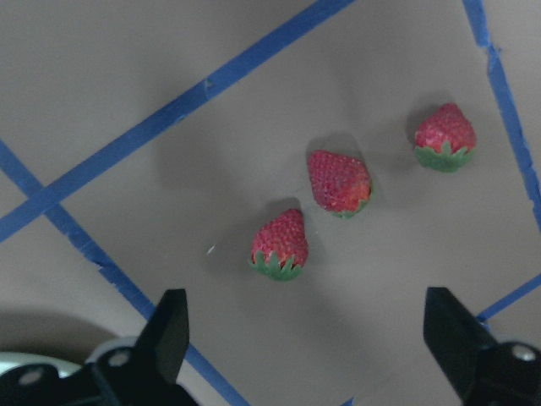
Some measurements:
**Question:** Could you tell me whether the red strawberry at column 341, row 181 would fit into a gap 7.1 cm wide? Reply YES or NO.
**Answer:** YES

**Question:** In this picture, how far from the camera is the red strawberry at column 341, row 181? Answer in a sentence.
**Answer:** From where the picture was taken, the red strawberry at column 341, row 181 is about 19.7 cm away.

